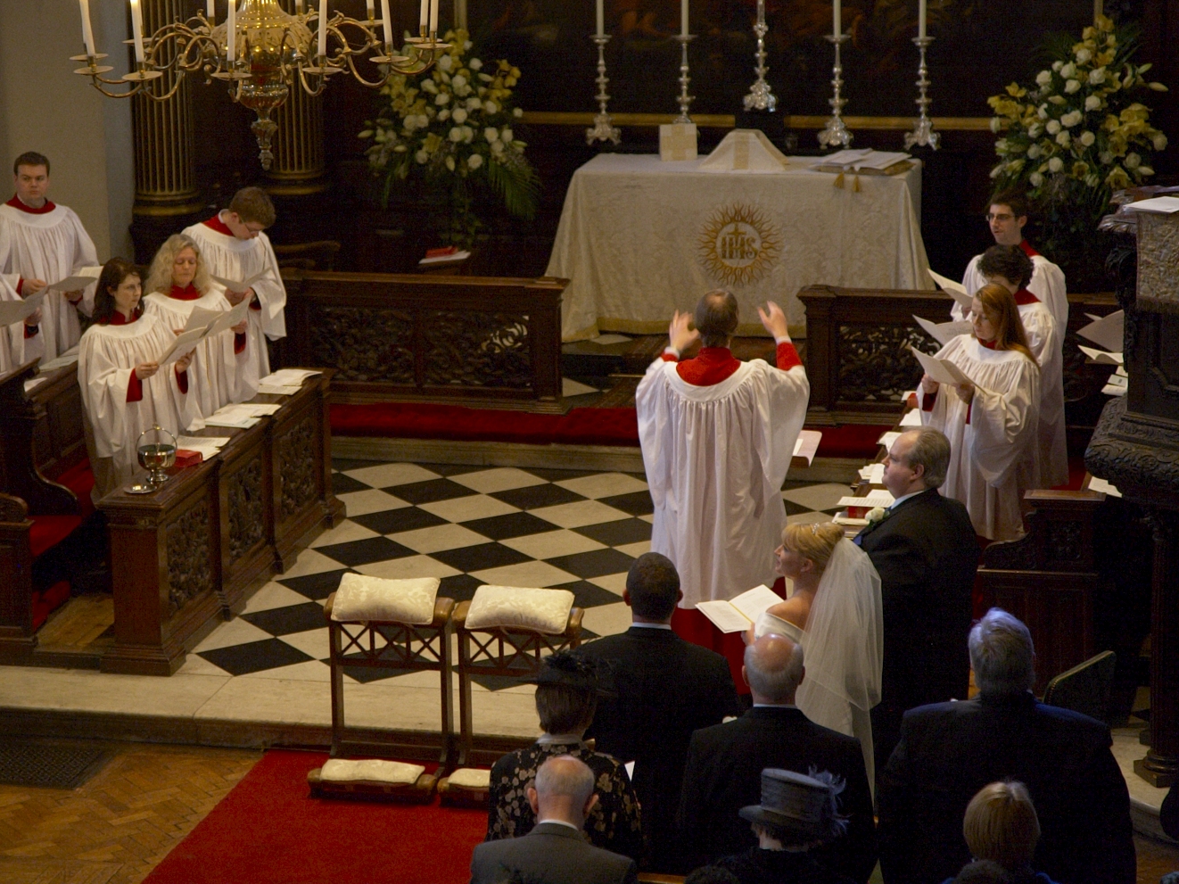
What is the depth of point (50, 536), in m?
16.610
